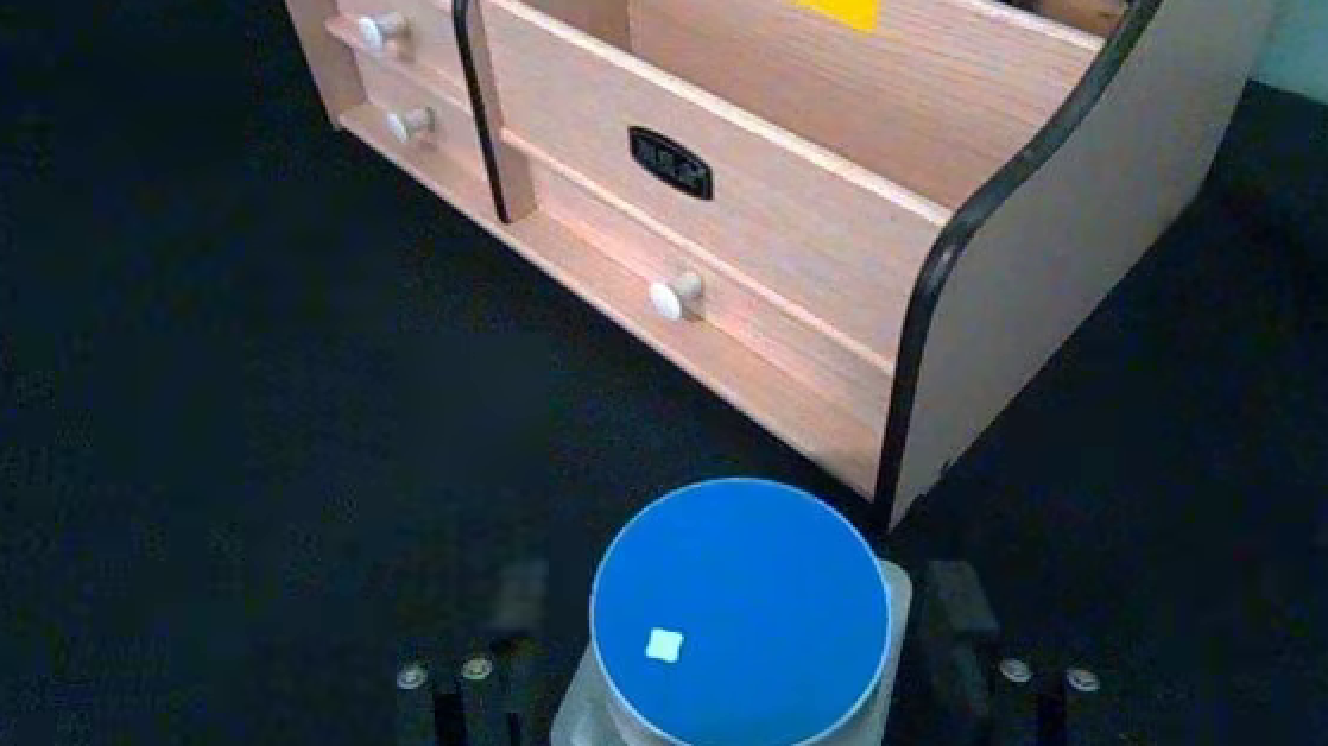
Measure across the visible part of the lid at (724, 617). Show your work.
Physical span ≈ 5.2 cm
Edges: (592, 617), (889, 617)
Span in pixels = 889 − 592 = 297 px
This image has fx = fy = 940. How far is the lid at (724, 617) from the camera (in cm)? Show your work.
Distance = focal length × physical span / span in pixels = 940 × 5.2 / 297 = 16.5 cm
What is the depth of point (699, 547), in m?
0.171
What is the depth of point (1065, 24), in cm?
22.8
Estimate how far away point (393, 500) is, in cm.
25.1
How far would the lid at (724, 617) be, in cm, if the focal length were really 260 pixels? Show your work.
Distance = focal length × physical span / span in pixels = 260 × 5.2 / 297 = 4.6 cm
